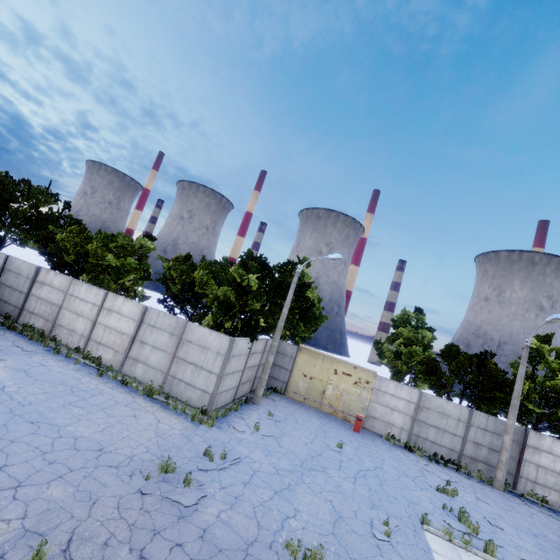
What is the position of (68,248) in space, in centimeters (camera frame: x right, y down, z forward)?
(-1429, -216, 1894)

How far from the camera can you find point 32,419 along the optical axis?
8805 mm

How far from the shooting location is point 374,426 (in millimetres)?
19125

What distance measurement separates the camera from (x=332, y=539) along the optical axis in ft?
26.0

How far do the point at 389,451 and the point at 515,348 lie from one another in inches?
3074

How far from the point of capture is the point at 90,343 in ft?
51.5

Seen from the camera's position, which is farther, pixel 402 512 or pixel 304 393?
pixel 304 393

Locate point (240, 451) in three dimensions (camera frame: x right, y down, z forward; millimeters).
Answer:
(-1559, 6731, 10961)

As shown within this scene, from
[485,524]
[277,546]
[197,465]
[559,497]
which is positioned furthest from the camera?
[559,497]

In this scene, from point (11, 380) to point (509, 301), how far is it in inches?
3914

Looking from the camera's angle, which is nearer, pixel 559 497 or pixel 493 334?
pixel 559 497

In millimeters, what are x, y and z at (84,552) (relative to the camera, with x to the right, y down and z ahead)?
(-3754, 5232, 5375)

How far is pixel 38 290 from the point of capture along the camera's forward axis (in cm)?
1739

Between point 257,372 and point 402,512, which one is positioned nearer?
point 402,512

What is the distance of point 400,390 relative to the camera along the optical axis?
1920 centimetres

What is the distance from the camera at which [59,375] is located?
1232 centimetres

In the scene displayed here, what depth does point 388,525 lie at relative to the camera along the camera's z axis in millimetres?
8875

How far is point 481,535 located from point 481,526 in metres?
1.04

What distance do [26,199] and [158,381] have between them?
22.1 metres

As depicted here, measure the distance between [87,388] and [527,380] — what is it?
2832 cm

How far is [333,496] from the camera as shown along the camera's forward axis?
395 inches

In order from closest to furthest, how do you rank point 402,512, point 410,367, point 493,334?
1. point 402,512
2. point 410,367
3. point 493,334

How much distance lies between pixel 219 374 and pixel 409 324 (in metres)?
27.7
